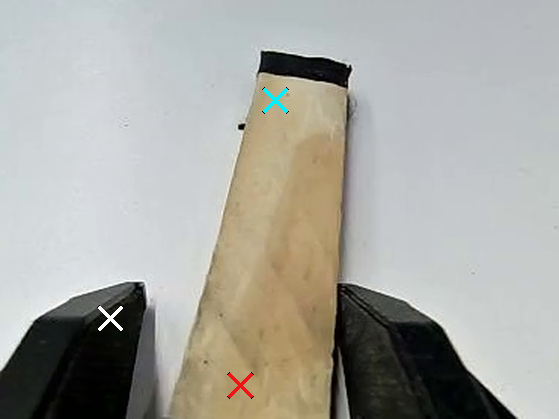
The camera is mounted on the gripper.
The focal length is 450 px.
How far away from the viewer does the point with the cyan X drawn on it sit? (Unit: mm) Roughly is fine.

129 millimetres

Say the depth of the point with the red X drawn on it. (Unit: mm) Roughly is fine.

79 millimetres

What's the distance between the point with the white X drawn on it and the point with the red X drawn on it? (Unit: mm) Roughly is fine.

26 millimetres

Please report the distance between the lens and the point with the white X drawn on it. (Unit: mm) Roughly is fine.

75 millimetres

